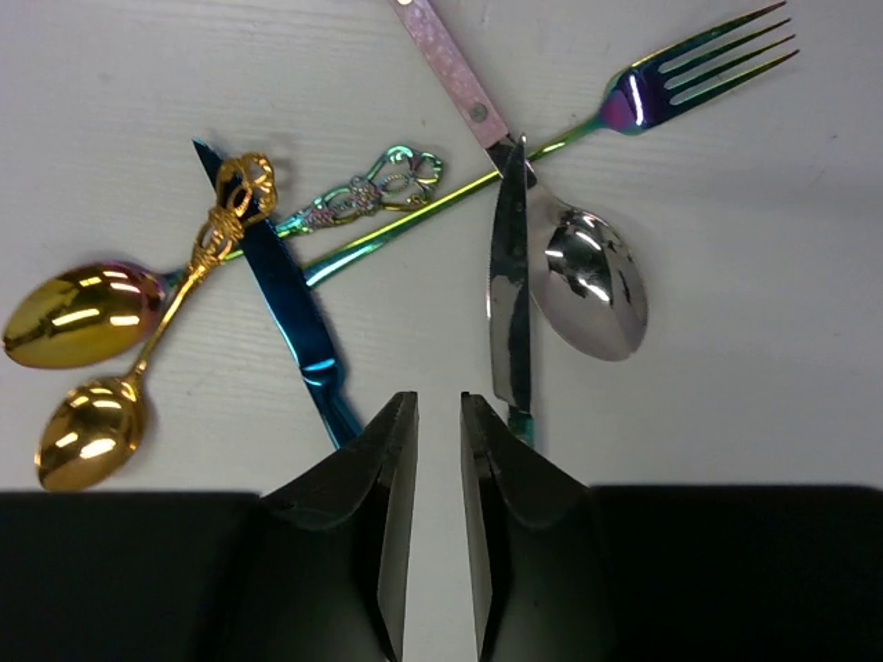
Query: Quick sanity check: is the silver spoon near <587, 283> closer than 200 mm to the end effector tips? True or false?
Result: True
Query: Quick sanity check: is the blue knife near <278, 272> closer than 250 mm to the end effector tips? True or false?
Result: True
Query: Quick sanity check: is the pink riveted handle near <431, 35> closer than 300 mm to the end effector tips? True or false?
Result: True
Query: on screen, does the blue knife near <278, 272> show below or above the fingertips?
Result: Above
